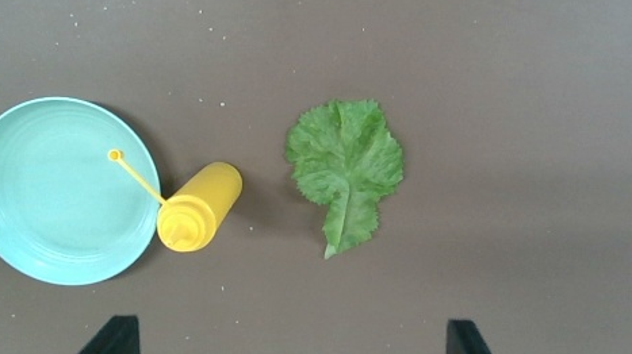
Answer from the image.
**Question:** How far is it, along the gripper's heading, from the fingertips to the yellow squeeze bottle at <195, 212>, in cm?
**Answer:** 24

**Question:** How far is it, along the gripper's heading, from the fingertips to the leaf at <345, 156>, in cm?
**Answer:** 38

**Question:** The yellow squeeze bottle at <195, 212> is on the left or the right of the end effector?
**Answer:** left

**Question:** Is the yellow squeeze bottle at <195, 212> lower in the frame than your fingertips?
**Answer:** no

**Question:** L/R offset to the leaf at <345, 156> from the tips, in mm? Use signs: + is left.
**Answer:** -28

